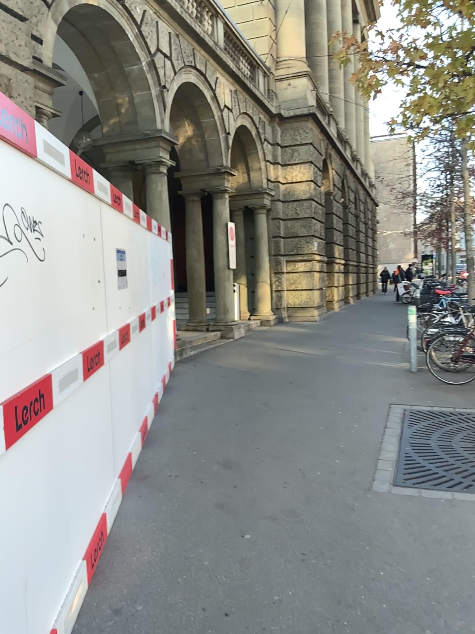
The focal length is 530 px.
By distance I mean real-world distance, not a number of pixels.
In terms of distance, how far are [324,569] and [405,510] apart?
0.89 m

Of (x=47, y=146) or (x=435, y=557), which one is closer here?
(x=47, y=146)

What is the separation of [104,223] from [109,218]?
0.57 feet

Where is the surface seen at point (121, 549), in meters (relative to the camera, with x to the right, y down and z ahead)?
(-0.63, 1.31, 2.88)

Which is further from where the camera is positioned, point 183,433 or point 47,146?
point 183,433

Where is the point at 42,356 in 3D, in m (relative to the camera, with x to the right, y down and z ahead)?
(-0.74, 0.18, 2.02)

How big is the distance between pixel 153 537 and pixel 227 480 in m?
0.89

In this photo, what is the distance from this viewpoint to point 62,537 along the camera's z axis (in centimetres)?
223

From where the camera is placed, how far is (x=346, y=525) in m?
3.13

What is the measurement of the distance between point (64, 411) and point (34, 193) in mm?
918

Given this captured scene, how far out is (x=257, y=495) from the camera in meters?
3.55

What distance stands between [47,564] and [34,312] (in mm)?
975

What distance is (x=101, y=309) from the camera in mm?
3148

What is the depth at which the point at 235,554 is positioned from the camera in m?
2.83

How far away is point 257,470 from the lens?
13.0 feet

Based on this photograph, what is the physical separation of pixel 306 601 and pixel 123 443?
1.98m

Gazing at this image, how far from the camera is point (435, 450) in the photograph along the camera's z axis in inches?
171

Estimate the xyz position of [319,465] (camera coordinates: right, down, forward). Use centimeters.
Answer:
(63, 119, 405)

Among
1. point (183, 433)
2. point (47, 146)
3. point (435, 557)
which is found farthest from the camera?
point (183, 433)

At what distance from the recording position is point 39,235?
2.02 m

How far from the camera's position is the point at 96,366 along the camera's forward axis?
2.96 metres

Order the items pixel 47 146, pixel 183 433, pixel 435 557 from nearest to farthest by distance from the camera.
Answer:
1. pixel 47 146
2. pixel 435 557
3. pixel 183 433
